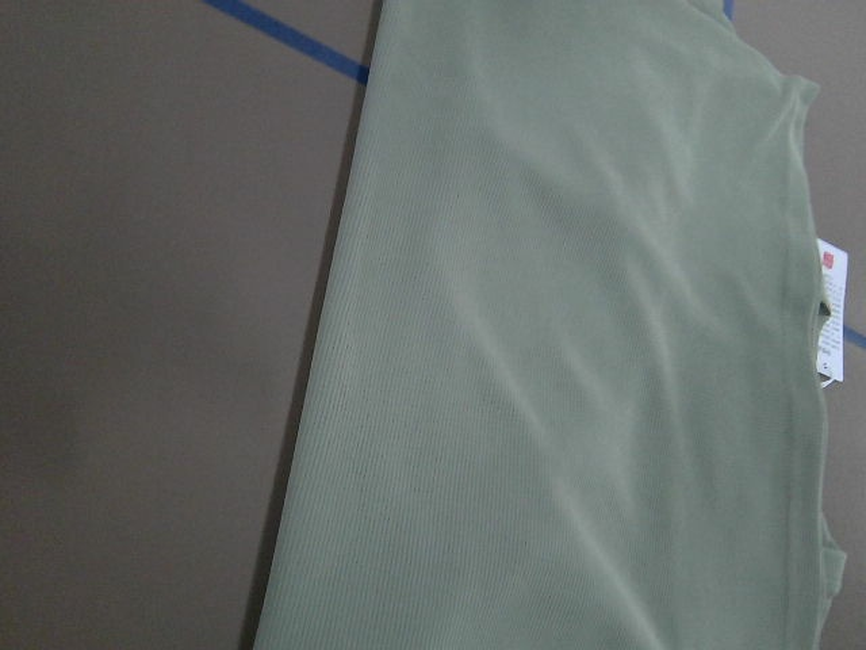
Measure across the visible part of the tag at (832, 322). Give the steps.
Real span: about 9.4 cm
Endpoints: (832, 245), (832, 379)
Span in pixels = 379 - 245 = 134 px
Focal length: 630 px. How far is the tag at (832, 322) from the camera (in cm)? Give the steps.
Depth = focal length * real span / span in pixels = 630 * 9.4 / 134 = 44.2 cm
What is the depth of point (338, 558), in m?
0.252
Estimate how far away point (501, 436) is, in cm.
29.2
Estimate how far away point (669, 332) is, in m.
0.355
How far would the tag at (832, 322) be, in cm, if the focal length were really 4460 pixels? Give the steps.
Depth = focal length * real span / span in pixels = 4460 * 9.4 / 134 = 312.9 cm
